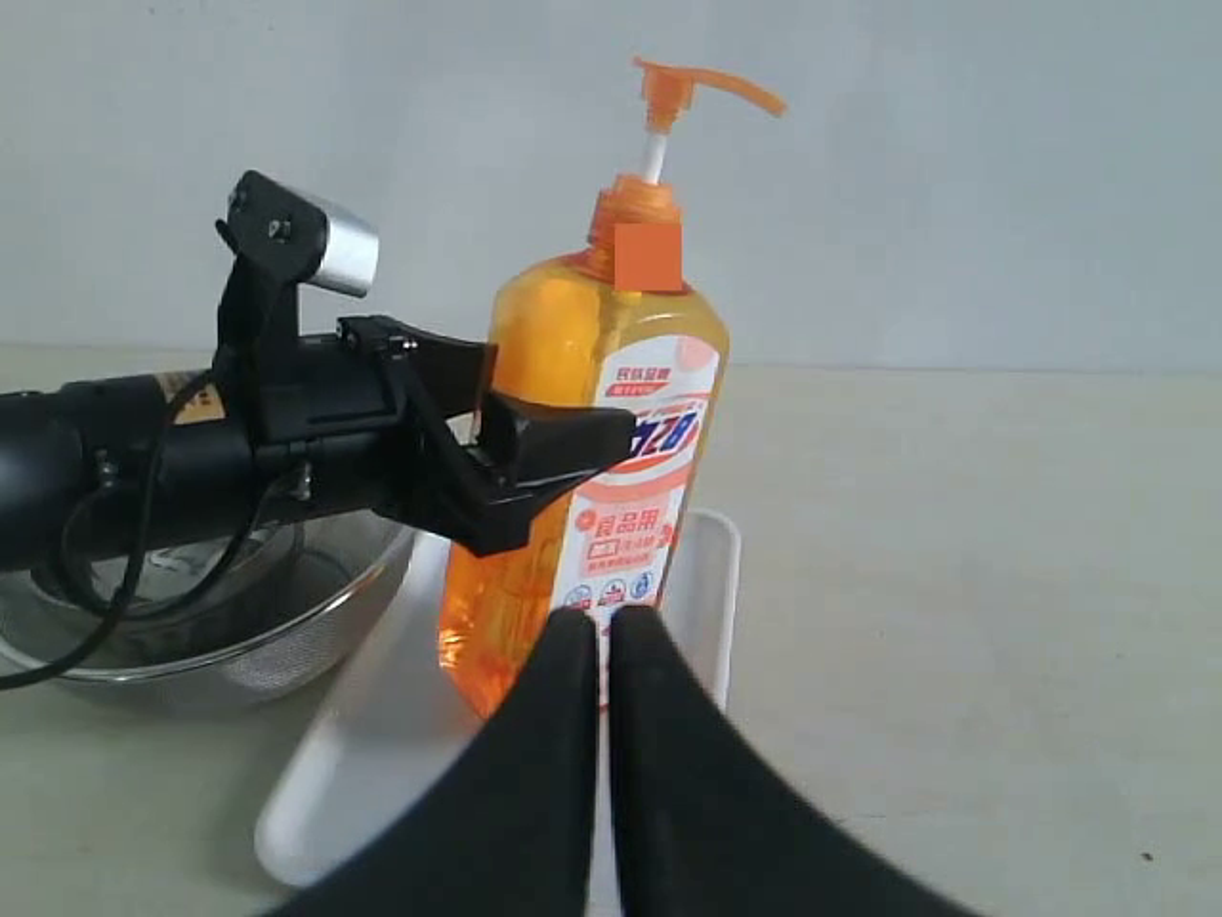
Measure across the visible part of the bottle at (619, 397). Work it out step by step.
Actual span ≈ 8.7 cm
Edge pixels: (495, 369), (709, 418)
Span in the image = √((709 − 495)² + (418 − 369)²) = 220 px
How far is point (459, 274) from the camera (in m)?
0.763
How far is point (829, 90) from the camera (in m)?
0.622
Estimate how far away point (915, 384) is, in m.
0.709
